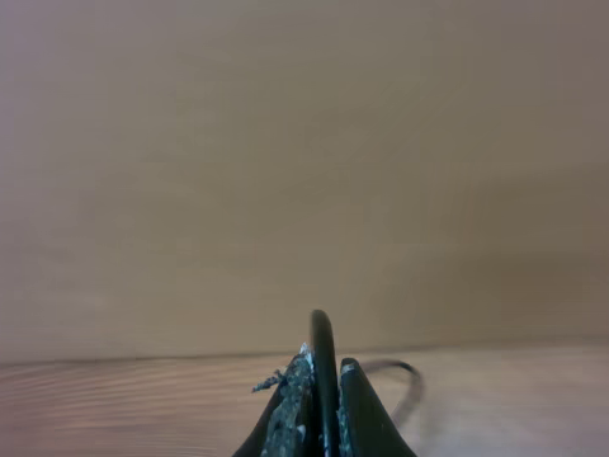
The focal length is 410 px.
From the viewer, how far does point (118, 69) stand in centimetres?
24.4

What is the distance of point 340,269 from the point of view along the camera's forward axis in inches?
13.01

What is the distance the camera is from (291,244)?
320mm

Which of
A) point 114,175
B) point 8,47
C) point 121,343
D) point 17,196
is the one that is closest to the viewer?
point 8,47

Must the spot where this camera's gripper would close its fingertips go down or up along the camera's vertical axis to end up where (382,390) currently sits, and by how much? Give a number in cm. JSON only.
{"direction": "down", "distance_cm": 11.4}

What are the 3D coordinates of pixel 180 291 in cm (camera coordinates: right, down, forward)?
(-11.3, 5.8, 38.7)

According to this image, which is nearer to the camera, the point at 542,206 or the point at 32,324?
the point at 542,206

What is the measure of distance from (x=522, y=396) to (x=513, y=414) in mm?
17

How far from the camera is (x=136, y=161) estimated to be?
29.0 centimetres

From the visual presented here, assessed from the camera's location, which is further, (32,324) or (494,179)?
(32,324)

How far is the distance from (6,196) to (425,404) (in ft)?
1.256

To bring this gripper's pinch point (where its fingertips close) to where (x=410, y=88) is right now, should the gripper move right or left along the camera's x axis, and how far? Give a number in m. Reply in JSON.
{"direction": "right", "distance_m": 0.051}

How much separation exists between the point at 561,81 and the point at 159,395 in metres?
0.461

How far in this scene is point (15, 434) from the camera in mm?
484

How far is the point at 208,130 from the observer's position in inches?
10.30

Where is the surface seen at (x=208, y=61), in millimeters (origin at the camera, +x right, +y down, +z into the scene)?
(-53, -92, 231)

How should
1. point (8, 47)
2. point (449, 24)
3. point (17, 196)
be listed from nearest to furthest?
point (449, 24)
point (8, 47)
point (17, 196)

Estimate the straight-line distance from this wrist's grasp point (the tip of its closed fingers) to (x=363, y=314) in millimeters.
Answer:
278

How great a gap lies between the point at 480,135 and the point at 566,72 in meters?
0.052

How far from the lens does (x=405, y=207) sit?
0.908 feet

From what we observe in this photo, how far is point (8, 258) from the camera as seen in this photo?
395 mm

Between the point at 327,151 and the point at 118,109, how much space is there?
0.133 m

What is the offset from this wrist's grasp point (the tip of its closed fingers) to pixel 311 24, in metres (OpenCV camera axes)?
(-0.003, -0.137, 0.112)

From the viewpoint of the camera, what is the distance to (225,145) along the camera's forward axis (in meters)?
0.267

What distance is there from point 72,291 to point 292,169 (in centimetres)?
28.0

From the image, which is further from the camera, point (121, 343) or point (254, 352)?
point (121, 343)

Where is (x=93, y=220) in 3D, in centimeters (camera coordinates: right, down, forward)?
(-16.7, -0.7, 33.9)
